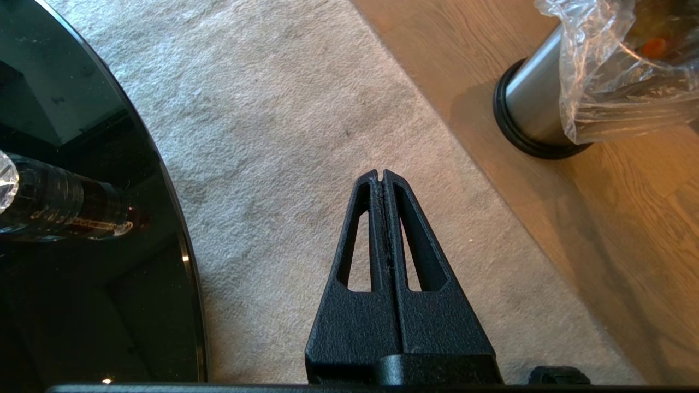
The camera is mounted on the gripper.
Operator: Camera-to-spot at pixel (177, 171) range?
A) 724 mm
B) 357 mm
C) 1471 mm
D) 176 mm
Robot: A
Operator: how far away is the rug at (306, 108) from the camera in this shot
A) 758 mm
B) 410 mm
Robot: A
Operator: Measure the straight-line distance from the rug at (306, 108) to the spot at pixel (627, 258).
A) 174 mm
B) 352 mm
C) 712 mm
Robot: C
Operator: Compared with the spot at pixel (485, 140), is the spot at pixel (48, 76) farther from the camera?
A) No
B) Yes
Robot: A
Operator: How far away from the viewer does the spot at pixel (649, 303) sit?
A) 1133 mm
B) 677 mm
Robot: B
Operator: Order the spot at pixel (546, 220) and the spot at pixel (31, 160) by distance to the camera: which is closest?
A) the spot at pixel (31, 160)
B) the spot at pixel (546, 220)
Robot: A
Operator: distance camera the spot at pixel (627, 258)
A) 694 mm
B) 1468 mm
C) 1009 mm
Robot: A
